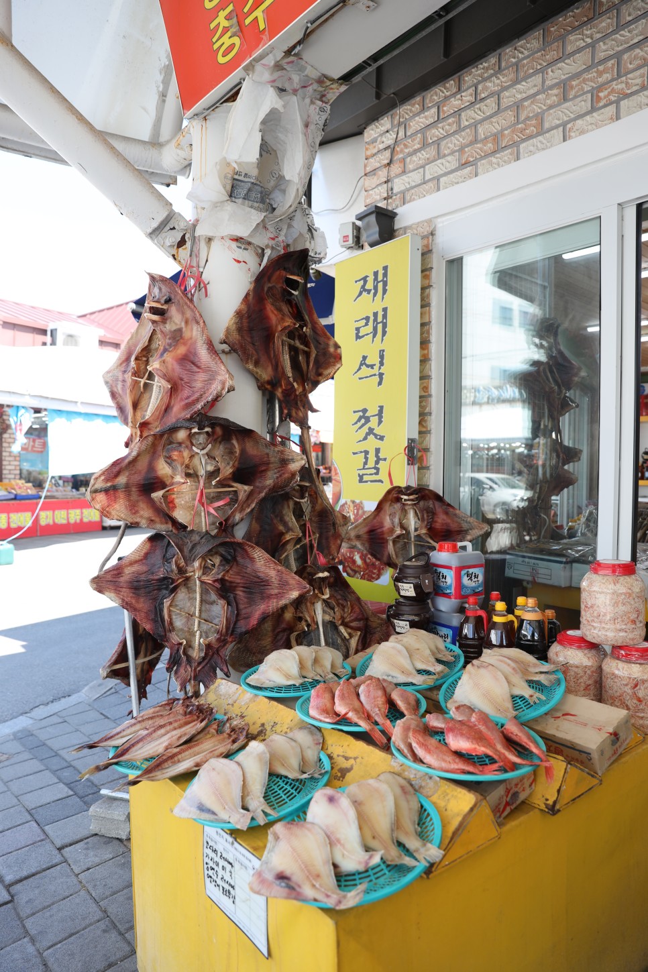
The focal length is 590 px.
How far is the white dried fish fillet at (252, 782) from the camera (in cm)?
152.1
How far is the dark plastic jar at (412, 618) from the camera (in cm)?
266.4
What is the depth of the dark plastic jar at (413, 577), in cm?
268.4
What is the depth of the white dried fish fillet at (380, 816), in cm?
132.4
